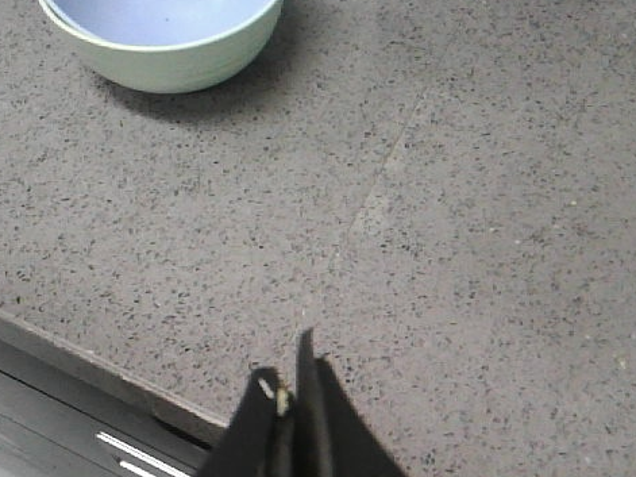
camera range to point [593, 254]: 32.6 centimeters
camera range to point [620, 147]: 36.6 centimeters
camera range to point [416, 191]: 34.4 centimeters
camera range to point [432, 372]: 28.8 centimeters
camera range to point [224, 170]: 34.8 centimeters
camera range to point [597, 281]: 31.7 centimeters
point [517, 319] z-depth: 30.5 centimeters
